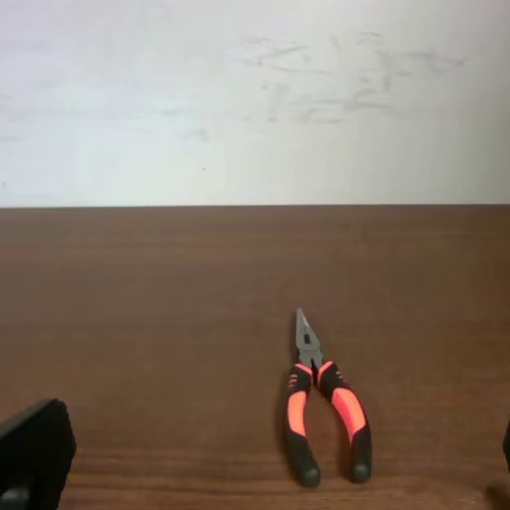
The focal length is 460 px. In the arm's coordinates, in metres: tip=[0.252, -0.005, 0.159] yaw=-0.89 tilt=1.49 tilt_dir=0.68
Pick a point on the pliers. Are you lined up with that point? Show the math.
Pliers: pixel (319, 373)
Going straight down, the gripper lands: below the picture
Offset right in the picture ~ 0.026 m
Offset up in the picture ~ 0.181 m
Picture right, in the arm's axes = (cos(yaw), sin(yaw)) = (cos(-0.89), sin(-0.89)) = (0.629, -0.777)
Picture up, in the arm's axes = (-sin(yaw), cos(yaw)) = (0.777, 0.629)
Move = offset right * picture right + offset up * picture up = 0.026 * (0.629, -0.777) + 0.181 * (0.777, 0.629) = (0.157, 0.094) m
New position = tip + move = (0.252, -0.005) + (0.157, 0.094) = (0.409, 0.089) m
Distance to move = sqrt(0.157**2 + 0.094**2) = 0.183 m
Lined up (within 0.02 m)? 0.183 >= 0.02, so no
